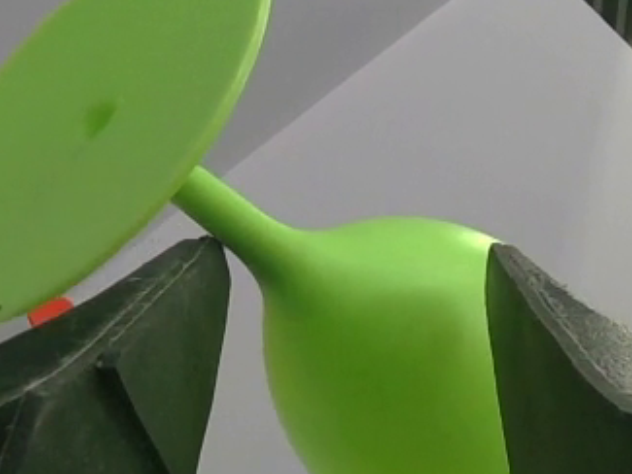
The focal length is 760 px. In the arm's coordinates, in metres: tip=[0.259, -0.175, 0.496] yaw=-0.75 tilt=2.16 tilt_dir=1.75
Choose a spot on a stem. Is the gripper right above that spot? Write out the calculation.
Stem: pixel (263, 243)
Going straight down, the gripper lands at: (329, 271)
Offset right in the picture ≈ -0.011 m
Offset up in the picture ≈ -0.009 m (measured in the arm's xy plane; from this camera angle, the point appears above the landing spot)
Picture right, in the arm's axes = (cos(yaw), sin(yaw)) = (cos(-0.75), sin(-0.75)) = (0.732, -0.682)
Picture up, in the arm's axes = (-sin(yaw), cos(yaw)) = (0.682, 0.732)
Move = offset right × picture right + offset up × picture up = -0.011 × (0.732, -0.682) + (-0.009) × (0.682, 0.732) = (-0.014, 0.001) m
Goal = tip + move = (0.259, -0.175) + (-0.014, 0.001) = (0.245, -0.174) m
Distance to move = √((-0.014)² + 0.001²) = 0.014 m
Lined up (within 0.02 m)? 0.014 < 0.02, so yes
